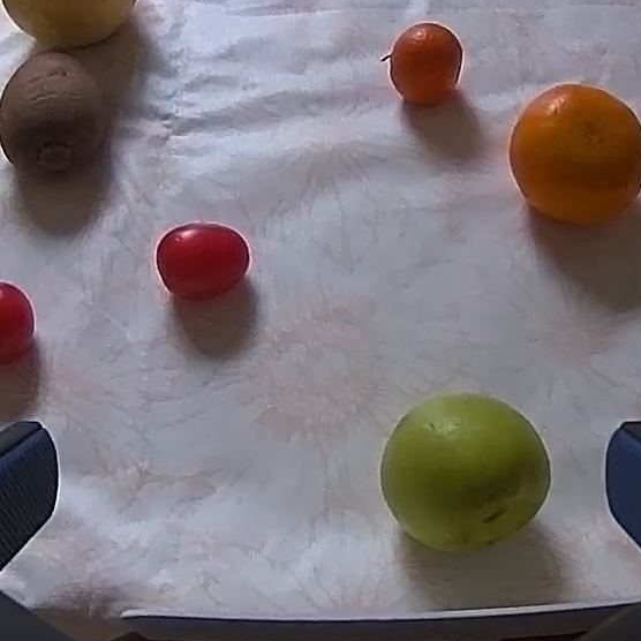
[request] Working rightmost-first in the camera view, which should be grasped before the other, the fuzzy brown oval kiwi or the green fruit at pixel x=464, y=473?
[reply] the green fruit
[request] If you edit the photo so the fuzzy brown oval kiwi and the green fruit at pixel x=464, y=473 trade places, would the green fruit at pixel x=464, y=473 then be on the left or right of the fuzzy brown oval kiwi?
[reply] left
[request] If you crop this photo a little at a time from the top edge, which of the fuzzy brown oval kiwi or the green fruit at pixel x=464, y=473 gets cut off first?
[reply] the fuzzy brown oval kiwi
